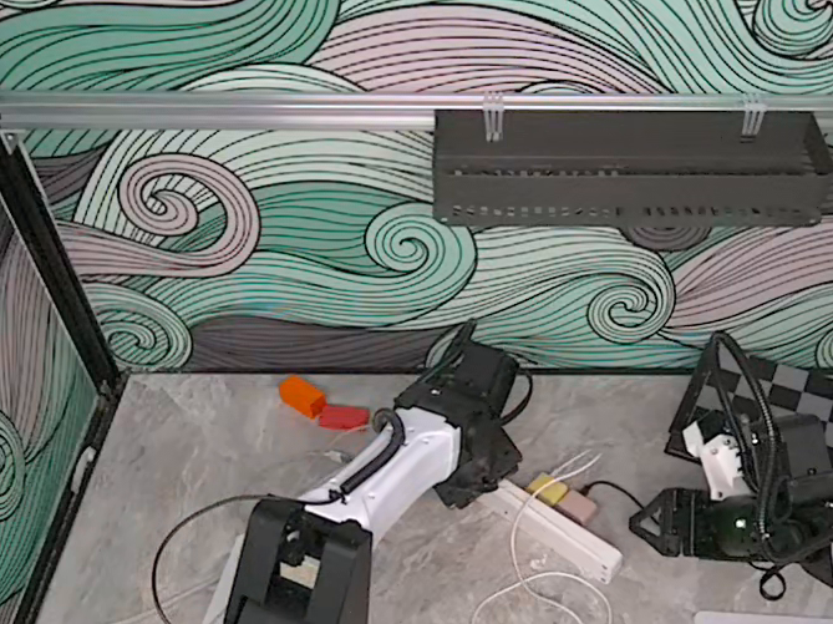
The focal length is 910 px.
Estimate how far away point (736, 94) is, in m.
0.975
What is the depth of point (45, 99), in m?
0.965
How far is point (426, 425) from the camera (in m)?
0.794
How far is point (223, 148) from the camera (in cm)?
102.8
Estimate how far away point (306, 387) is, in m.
1.210
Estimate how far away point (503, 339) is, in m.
1.240
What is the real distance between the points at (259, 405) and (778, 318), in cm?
70.8
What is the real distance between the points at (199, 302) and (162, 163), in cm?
19.8
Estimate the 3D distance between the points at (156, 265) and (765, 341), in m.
0.818
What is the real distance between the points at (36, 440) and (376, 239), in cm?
48.6
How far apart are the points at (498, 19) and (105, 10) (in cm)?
39.6
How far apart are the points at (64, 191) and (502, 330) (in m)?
0.557
